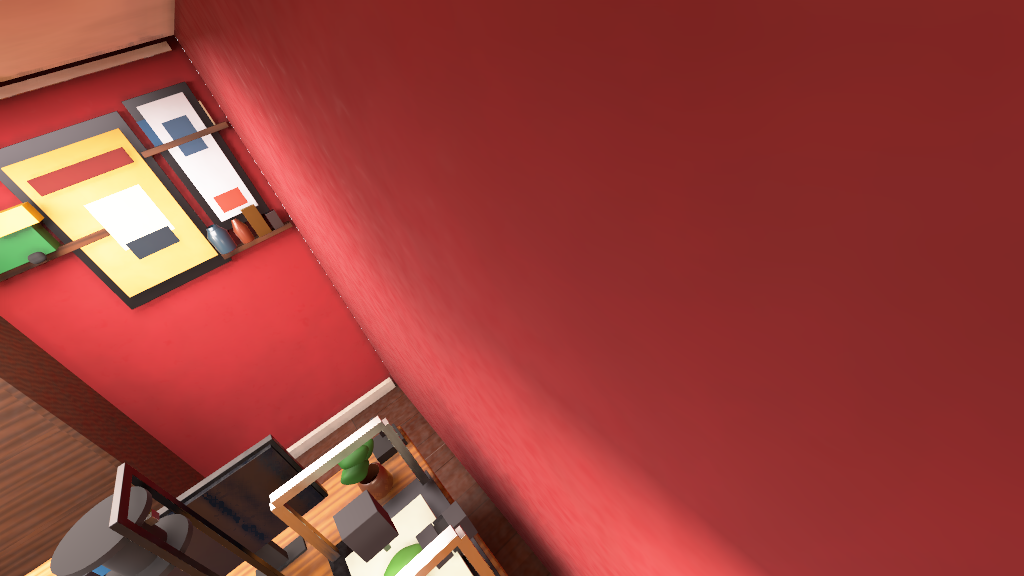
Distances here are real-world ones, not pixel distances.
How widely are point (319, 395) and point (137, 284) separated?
4.545 feet

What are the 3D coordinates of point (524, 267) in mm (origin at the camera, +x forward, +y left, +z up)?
(464, -14, 23)

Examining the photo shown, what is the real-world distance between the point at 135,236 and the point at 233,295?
585mm

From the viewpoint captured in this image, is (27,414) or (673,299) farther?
(27,414)

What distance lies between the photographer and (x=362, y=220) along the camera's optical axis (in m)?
1.005

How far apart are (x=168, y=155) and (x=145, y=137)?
4.81 inches

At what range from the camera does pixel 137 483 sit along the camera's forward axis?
1.183 meters

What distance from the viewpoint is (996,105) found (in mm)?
135

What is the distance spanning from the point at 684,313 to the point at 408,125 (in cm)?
38.2

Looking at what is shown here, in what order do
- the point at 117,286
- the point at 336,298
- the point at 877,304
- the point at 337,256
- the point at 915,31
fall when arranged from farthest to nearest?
the point at 336,298, the point at 117,286, the point at 337,256, the point at 877,304, the point at 915,31

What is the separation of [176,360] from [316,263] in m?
1.003

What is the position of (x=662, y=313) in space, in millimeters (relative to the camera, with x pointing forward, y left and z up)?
(322, -116, -20)

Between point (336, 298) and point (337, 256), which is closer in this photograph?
point (337, 256)

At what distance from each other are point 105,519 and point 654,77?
1619 millimetres

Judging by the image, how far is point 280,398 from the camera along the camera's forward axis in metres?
3.061

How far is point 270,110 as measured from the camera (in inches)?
45.81

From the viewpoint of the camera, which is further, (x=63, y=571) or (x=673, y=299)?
(x=63, y=571)

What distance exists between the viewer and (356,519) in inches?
50.18

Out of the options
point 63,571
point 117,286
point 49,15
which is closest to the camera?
point 63,571

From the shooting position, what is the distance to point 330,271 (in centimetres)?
257.7

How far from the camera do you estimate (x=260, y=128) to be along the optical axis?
4.995 ft

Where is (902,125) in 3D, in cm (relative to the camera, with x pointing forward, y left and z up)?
(15.5, -14.5, 6.1)

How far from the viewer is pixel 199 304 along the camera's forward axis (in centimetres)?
257.0
